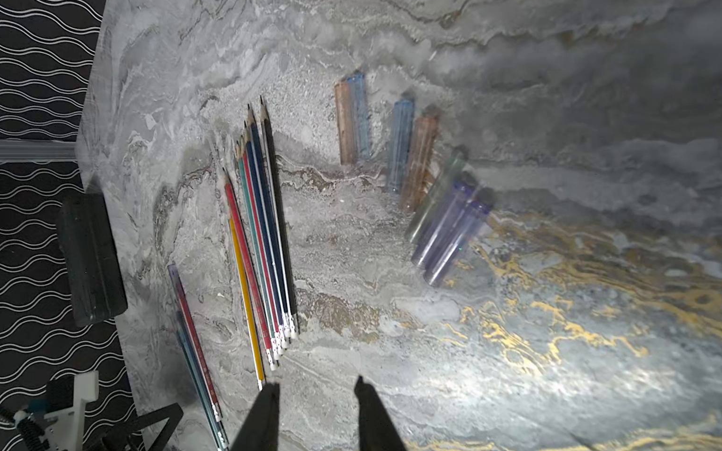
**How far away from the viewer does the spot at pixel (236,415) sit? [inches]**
~13.6 inches

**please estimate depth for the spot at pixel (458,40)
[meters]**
~0.159 meters

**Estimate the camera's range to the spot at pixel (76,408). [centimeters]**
~30.8 centimeters

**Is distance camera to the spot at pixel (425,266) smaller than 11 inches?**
yep

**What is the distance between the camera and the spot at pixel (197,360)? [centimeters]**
~38.6 centimeters

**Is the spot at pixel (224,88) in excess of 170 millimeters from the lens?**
yep

